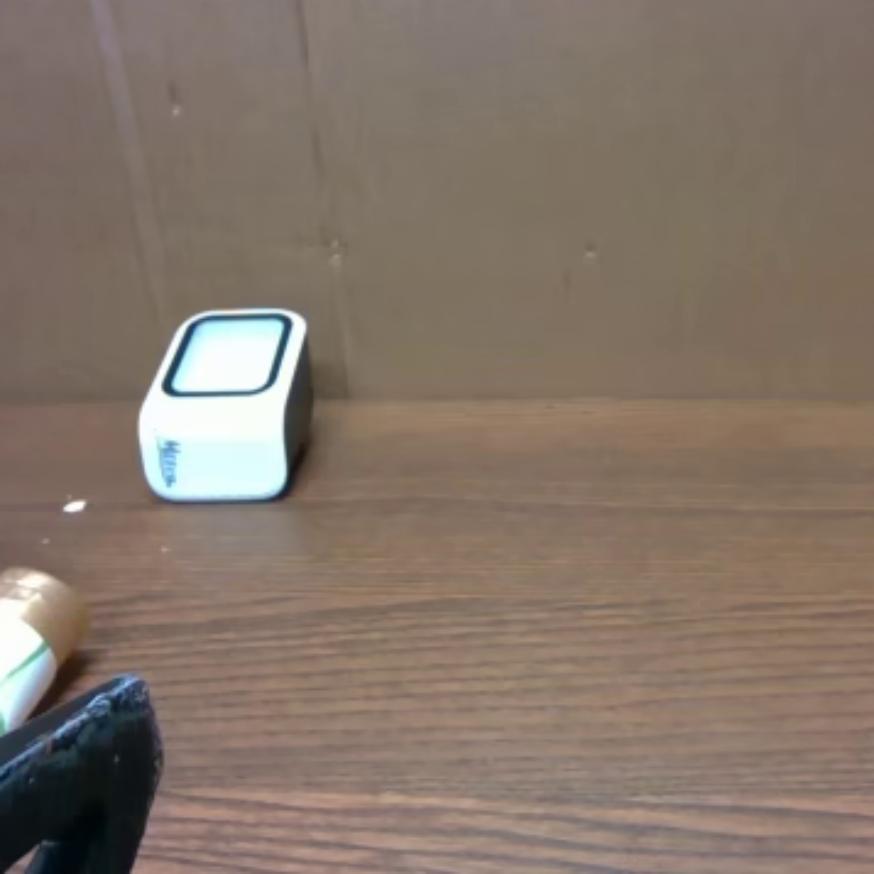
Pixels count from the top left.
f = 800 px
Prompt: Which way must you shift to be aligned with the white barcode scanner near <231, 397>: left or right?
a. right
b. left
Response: b

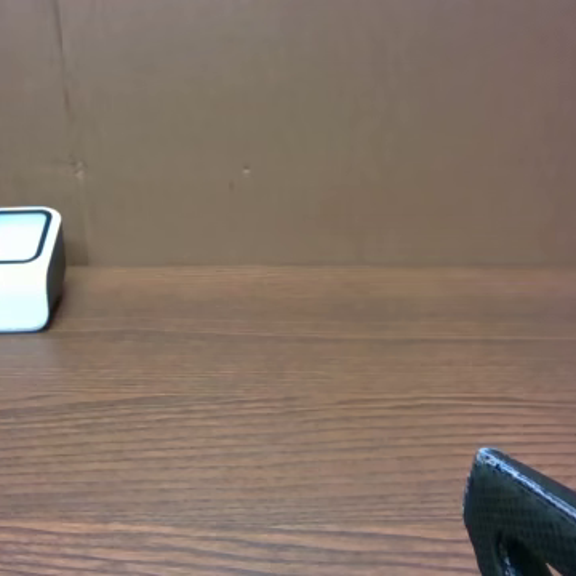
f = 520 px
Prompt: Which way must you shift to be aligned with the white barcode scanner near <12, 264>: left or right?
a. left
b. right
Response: a

